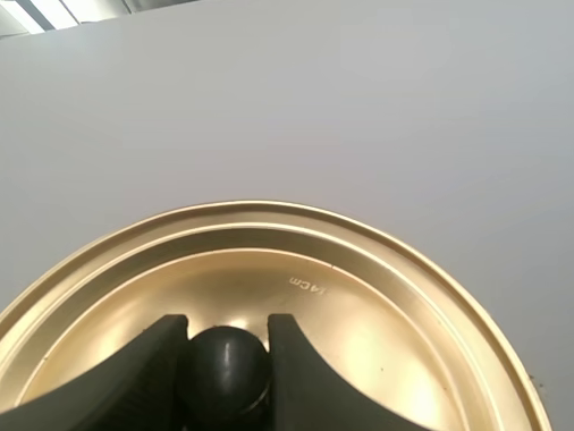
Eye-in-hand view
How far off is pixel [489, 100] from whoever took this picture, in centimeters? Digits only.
29.5
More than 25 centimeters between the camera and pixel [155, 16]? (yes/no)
Yes
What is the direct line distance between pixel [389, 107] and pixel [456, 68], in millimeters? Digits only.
62
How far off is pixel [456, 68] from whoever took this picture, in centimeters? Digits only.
31.4
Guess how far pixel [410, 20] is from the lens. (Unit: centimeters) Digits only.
34.7
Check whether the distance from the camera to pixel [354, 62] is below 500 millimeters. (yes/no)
Yes
